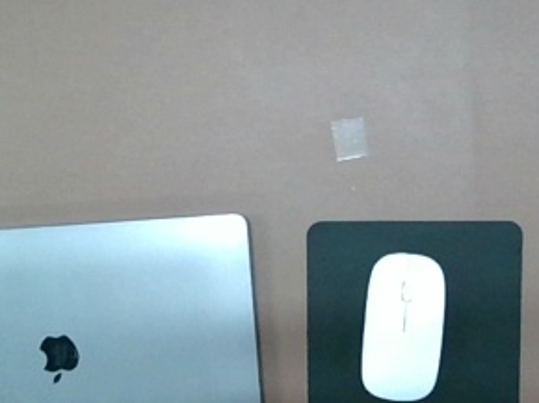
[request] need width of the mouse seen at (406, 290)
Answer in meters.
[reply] 0.058 meters.
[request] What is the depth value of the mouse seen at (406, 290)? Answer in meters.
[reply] 0.532 meters.
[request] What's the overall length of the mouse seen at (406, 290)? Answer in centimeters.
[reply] 11.2 centimeters.
